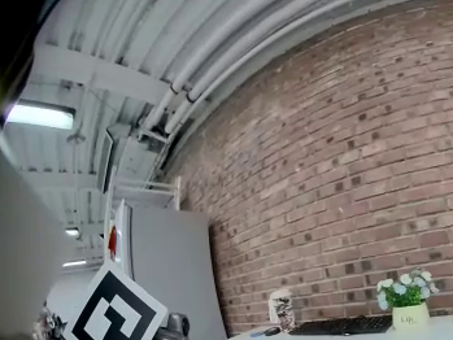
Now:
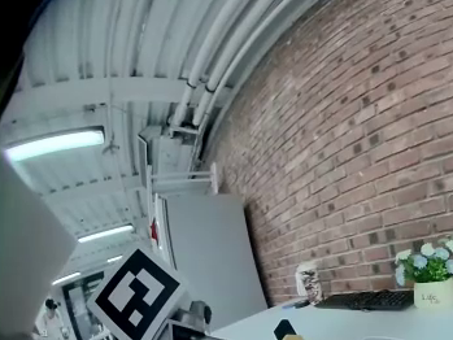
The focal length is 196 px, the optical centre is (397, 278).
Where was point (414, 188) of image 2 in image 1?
[390, 227]
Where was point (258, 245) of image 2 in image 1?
[220, 270]
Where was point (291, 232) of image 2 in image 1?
[260, 259]
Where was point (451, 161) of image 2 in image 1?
[422, 207]
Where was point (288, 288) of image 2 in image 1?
[251, 316]
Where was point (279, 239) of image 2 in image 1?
[246, 264]
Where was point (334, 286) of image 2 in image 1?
[305, 313]
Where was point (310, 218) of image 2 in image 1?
[284, 246]
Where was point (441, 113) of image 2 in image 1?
[417, 166]
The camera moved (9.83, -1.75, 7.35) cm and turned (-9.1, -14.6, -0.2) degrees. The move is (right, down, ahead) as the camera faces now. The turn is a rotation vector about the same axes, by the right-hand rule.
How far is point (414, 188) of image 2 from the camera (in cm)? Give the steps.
Match in image 1: (390, 227)
Lens distortion: too large to triangulate
Depth ~ 59.1 cm
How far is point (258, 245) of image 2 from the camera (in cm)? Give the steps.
Match in image 1: (220, 270)
Lens distortion: too large to triangulate
Depth ~ 117.2 cm
